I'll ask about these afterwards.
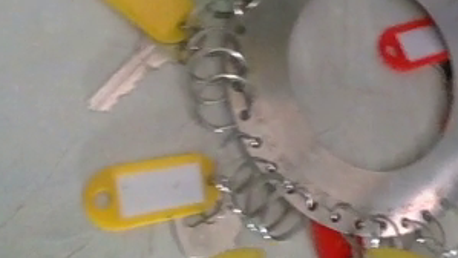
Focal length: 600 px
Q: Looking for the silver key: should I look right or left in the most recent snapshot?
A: left
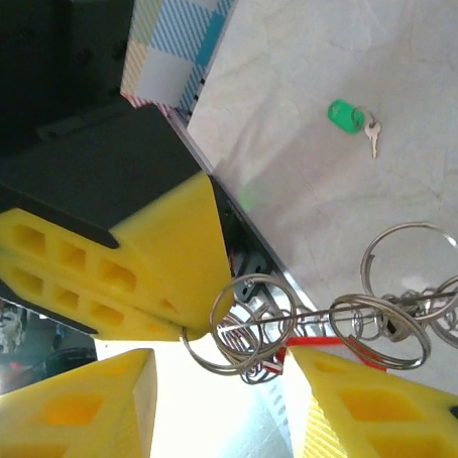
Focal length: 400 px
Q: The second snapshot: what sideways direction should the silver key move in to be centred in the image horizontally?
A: left
